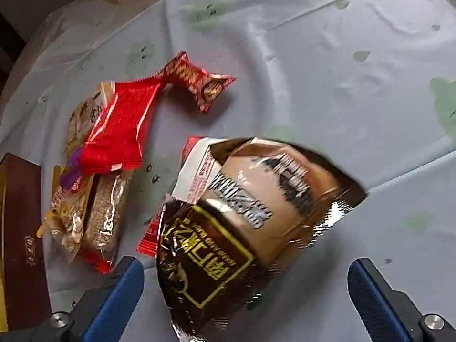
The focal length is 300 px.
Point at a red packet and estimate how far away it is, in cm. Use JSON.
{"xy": [123, 121], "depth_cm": 23.0}
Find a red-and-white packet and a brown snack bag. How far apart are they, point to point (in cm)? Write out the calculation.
Red-and-white packet: at (194, 169), depth ≈ 15.2 cm
Brown snack bag: at (242, 222), depth ≈ 12.8 cm
Difference in the image plane ≈ 3.5 cm
Depth difference = 15.2 - 12.8 = 2.4 cm
Distance = √(difference in the image plane² + depth difference²) = √(3.5² + 2.4²) = 4.2 cm
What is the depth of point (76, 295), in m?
0.224
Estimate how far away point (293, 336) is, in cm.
14.8
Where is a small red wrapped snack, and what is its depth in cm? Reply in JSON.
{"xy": [199, 79], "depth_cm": 23.2}
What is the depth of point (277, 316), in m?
0.156
